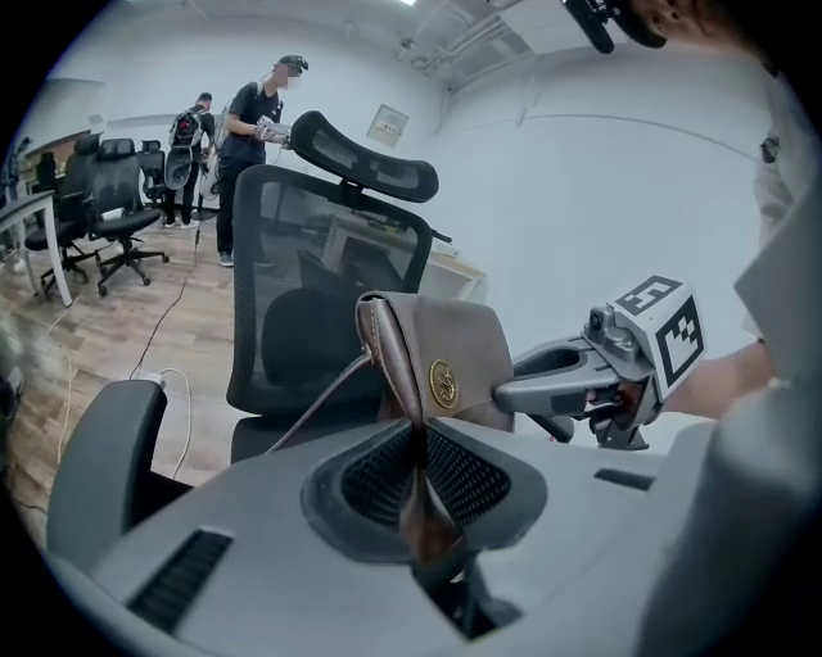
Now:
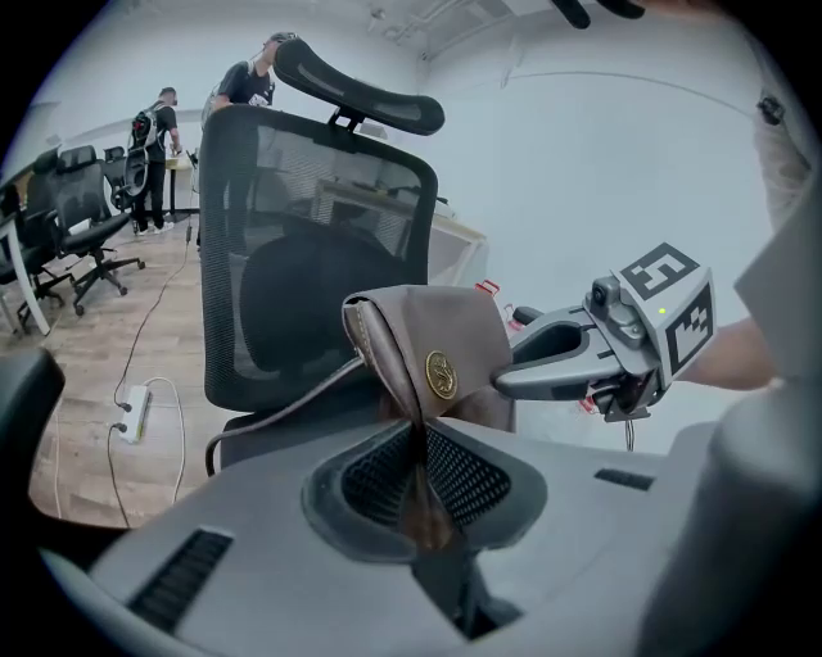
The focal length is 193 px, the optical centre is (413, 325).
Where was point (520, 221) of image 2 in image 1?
[519, 263]
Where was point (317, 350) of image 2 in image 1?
[316, 373]
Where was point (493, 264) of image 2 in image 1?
[492, 299]
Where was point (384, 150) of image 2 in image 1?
[388, 209]
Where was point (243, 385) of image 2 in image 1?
[255, 392]
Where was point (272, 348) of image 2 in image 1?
[282, 368]
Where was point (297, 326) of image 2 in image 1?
[302, 354]
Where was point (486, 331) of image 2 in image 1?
moved
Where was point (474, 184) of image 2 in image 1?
[481, 222]
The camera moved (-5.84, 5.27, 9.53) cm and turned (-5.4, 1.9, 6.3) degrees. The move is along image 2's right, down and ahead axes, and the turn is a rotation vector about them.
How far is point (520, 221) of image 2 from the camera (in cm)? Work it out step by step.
In image 1: (519, 263)
Lens distortion: too large to triangulate
Estimated depth ~ 97.0 cm
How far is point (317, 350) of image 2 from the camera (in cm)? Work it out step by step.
In image 1: (316, 373)
Lens distortion: too large to triangulate
Estimated depth ~ 33.2 cm
